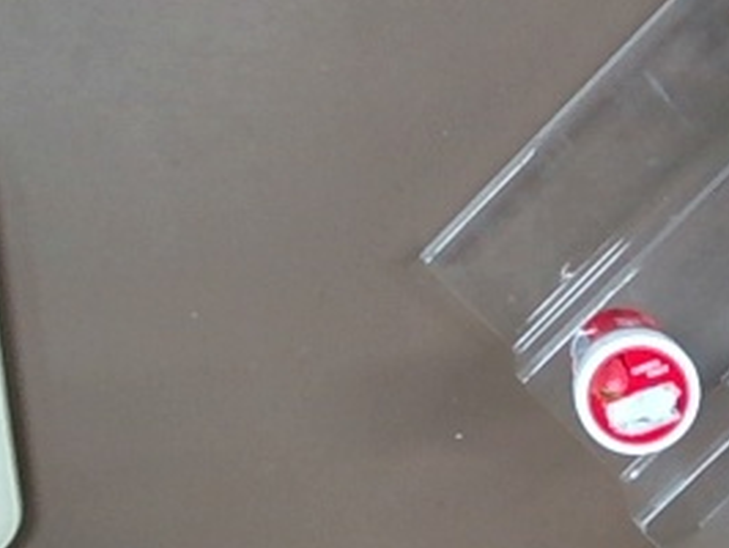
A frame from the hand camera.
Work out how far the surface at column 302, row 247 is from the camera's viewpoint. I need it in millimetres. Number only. 622
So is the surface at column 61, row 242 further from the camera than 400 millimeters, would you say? yes
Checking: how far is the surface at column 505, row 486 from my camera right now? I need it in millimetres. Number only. 626
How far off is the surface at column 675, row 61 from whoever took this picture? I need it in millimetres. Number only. 574
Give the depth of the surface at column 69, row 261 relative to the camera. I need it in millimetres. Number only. 642
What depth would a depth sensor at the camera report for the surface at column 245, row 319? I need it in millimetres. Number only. 632
